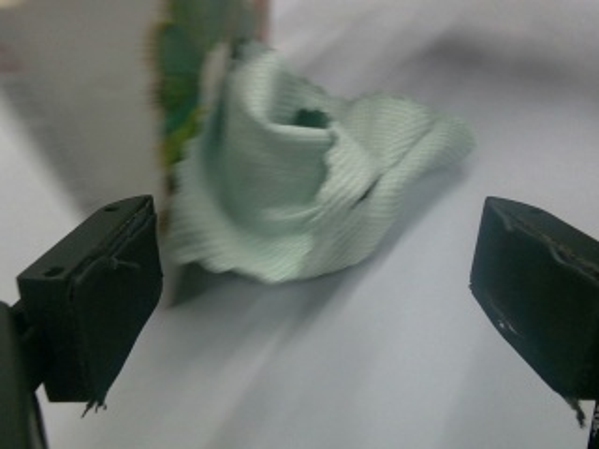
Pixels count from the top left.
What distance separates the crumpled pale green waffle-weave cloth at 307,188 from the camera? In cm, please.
16.2
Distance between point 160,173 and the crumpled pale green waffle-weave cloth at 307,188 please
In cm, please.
5.7
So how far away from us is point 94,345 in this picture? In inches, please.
2.8
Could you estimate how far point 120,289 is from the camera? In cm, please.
8.0
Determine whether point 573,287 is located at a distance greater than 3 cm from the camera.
Yes.
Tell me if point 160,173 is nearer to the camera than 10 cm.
No.
